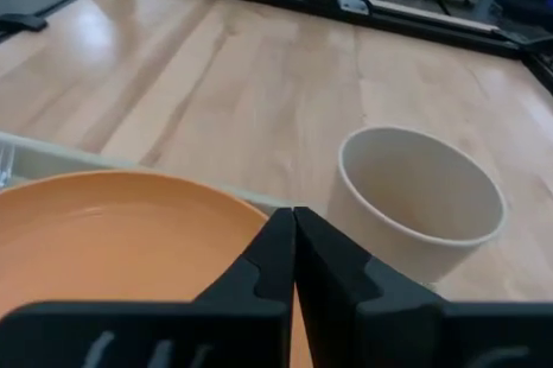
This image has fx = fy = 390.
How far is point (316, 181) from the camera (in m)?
0.33
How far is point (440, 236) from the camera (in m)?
0.21
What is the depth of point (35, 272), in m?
0.22
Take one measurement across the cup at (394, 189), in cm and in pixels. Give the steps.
Physical size ~ 7.2 cm
Edge pixels: (338, 155), (482, 244)
Size in pixels = sqrt((482 - 338)**2 + (244 - 155)**2) = 169 px
